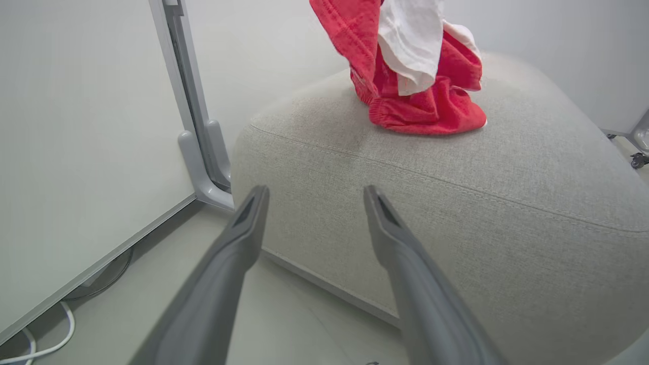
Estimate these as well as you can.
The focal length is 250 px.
- Need to know the nearer one: point column 283, row 166 or point column 442, row 145.
- That would be point column 442, row 145.
- Point column 421, row 132 and point column 384, row 293: how much farther off is the second one? Measure in m.
- It's 0.050m deeper.
- How far are point column 421, row 132 and point column 359, row 123 from each other? Measure in m.
- The distance is about 0.079m.
- In this picture, how far from the camera is point column 155, row 202? Measure in m.
- I'd estimate 0.543m.
- From this vantage point, how far off is point column 444, row 196? Measure in m.
- Somewhere near 0.255m.
- How much distance separates the camera from point column 359, row 123? Measure in m.
- It's about 0.327m away.
